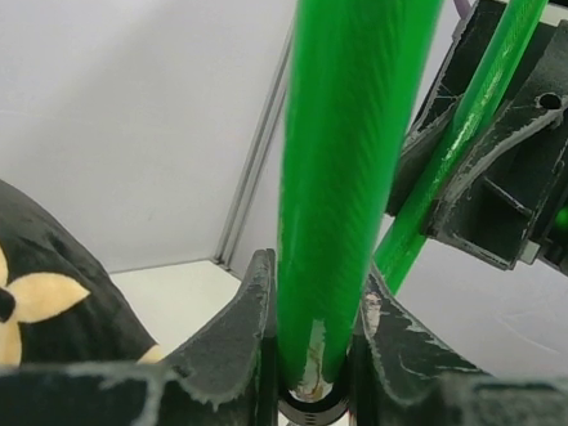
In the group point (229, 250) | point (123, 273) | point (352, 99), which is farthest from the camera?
point (229, 250)

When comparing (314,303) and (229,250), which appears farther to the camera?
(229,250)

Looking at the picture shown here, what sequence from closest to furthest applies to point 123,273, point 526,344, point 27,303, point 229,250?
point 27,303, point 526,344, point 123,273, point 229,250

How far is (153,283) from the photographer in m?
0.936

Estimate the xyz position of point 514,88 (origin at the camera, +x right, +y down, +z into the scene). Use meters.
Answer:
(0.091, -0.049, 0.211)

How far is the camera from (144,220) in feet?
3.190

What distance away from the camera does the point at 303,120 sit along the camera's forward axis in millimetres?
69

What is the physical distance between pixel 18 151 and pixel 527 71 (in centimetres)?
69.8

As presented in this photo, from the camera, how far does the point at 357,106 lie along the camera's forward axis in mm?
65

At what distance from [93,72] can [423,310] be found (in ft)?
2.087

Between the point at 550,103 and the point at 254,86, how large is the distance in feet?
2.889

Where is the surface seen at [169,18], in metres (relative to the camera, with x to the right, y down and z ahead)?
(-0.172, -0.294, 0.842)

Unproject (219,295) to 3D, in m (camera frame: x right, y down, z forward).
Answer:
(-0.108, 0.139, 0.966)

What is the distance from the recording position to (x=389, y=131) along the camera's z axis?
0.067m

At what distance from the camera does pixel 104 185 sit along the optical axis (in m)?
0.881

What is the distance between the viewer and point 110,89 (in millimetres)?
818

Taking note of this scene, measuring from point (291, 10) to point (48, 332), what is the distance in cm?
75.4

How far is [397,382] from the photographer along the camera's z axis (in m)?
0.067

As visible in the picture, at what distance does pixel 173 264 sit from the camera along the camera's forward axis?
1074 mm

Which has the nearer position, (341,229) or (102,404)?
(102,404)

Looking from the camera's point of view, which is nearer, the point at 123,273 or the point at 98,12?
the point at 98,12

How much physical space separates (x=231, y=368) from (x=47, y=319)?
48.1 cm

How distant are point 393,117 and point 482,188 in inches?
6.11
